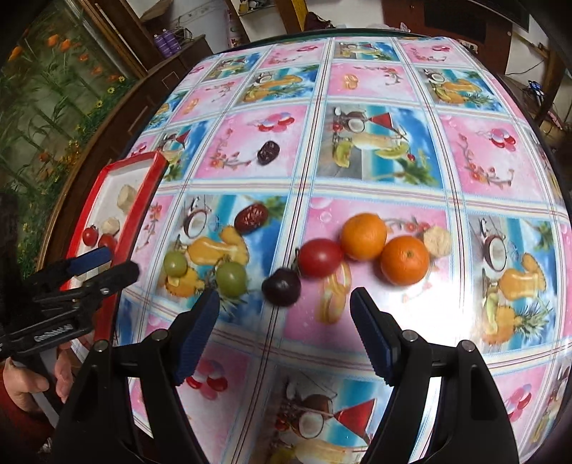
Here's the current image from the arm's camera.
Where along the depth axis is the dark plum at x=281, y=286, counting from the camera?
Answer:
14.6 centimetres
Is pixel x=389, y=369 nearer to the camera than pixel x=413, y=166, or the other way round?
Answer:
pixel x=389, y=369
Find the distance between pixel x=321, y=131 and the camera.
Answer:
22.1 centimetres
